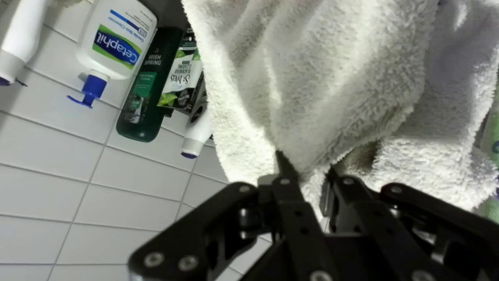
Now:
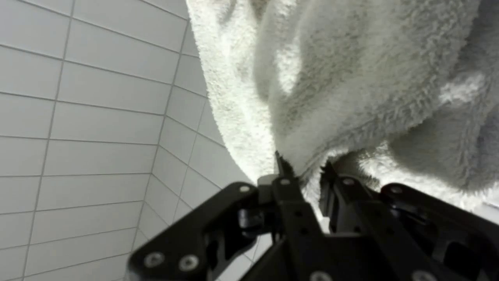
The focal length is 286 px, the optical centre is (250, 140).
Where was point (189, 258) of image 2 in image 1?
on the gripper
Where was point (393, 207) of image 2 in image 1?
on the gripper
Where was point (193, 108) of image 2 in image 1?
hidden
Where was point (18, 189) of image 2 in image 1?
out of view
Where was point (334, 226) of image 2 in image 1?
on the gripper
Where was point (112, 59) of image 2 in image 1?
[118, 216]
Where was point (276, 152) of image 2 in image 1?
moved
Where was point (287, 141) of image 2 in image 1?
moved
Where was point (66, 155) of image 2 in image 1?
out of view
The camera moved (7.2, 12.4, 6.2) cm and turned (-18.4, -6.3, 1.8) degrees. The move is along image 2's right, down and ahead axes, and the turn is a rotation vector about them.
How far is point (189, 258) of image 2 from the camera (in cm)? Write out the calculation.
Same point in image 1: it moves with the camera, so can't triangulate
Depth: about 8.5 cm
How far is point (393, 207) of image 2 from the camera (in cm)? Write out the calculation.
Same point in image 1: it moves with the camera, so can't triangulate
Depth: about 11.5 cm
